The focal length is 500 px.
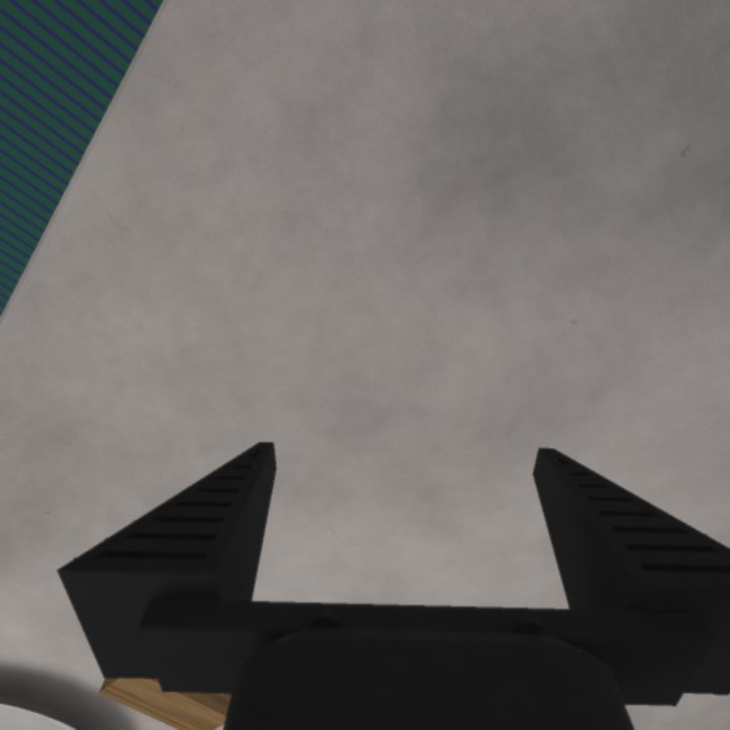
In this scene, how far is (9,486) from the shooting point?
24.4 centimetres

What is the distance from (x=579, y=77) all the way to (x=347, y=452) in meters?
0.168

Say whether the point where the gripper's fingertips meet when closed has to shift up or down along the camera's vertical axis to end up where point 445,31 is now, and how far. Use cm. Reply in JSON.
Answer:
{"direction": "up", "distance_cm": 12.6}

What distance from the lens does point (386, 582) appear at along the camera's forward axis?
0.274 m

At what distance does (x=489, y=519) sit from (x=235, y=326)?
15.6 centimetres

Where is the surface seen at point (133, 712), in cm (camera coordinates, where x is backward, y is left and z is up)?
(-34.9, 16.3, -24.4)

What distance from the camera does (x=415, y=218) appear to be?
0.176 meters

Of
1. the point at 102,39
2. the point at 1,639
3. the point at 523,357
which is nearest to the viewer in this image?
the point at 523,357

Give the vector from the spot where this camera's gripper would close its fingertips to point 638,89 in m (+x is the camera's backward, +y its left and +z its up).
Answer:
(-0.014, -0.074, 0.113)

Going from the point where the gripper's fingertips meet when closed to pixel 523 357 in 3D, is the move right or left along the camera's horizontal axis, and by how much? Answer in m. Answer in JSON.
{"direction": "right", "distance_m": 0.053}

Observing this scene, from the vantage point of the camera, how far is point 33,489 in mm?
245

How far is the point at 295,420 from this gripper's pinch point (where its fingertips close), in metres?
0.091

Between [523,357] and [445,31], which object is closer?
[445,31]

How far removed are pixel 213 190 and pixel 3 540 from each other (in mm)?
226

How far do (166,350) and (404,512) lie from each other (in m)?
0.137

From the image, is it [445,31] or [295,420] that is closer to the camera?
[445,31]

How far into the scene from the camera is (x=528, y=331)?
0.197 m

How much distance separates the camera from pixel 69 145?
812 millimetres

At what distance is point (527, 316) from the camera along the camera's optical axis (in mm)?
194

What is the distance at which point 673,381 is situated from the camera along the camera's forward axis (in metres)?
0.207

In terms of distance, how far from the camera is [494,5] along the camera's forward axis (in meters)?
0.145

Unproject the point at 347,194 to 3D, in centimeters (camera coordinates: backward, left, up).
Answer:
(-17.3, 0.6, 5.9)

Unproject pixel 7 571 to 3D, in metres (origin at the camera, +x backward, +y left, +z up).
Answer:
(-0.276, 0.199, -0.115)

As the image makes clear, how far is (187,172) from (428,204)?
84 millimetres

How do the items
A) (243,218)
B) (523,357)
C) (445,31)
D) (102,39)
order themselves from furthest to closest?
1. (102,39)
2. (523,357)
3. (243,218)
4. (445,31)

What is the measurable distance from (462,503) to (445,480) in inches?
0.70

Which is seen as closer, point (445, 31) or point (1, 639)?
point (445, 31)
